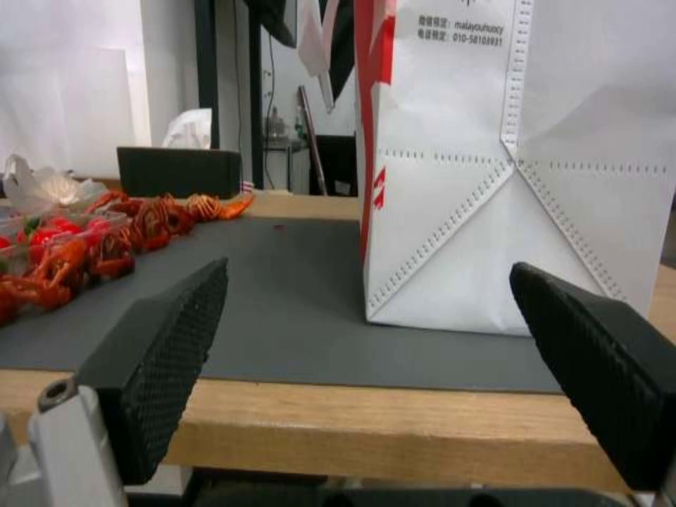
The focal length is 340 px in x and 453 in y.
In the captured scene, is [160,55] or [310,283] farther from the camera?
[160,55]

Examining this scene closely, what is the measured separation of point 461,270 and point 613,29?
144 mm

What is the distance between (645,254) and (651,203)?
0.03m

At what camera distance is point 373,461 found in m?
0.16

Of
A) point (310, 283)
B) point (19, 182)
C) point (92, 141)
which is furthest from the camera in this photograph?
point (92, 141)

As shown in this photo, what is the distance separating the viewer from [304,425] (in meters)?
0.17

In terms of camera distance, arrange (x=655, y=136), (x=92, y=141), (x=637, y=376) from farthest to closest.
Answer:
(x=92, y=141)
(x=655, y=136)
(x=637, y=376)

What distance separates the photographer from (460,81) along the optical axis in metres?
0.22

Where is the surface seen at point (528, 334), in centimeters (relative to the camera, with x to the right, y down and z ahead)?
(14.2, 4.6, 24.5)

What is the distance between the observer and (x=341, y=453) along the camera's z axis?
0.538 ft

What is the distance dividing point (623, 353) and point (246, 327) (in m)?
0.22

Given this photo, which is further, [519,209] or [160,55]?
[160,55]

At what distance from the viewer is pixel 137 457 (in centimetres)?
6.7

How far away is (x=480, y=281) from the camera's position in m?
0.24

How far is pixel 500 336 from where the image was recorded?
0.24 m

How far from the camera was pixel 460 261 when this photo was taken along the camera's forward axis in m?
0.24

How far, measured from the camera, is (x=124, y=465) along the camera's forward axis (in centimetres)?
6.8

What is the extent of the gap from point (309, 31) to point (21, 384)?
0.29m

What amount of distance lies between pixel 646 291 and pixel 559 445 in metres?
0.14

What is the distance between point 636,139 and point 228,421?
27.8cm

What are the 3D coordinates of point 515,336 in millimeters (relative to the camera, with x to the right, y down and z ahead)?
(133, 47, 246)

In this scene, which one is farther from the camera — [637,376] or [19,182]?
[19,182]

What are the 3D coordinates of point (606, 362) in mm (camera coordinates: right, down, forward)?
(63, 19, 76)
